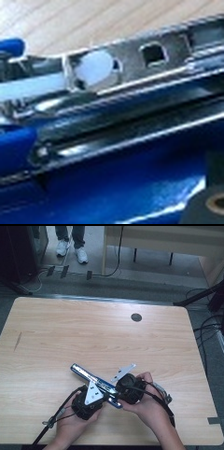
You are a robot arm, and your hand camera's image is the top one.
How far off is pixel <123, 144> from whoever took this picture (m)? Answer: 0.103 m
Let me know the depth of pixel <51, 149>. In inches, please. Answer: 4.1 in
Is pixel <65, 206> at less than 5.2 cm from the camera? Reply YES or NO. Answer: NO
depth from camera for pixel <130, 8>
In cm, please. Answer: 15.7 cm
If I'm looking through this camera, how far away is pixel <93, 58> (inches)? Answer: 4.0 in
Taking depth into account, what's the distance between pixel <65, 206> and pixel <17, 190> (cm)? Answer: 1.0 cm
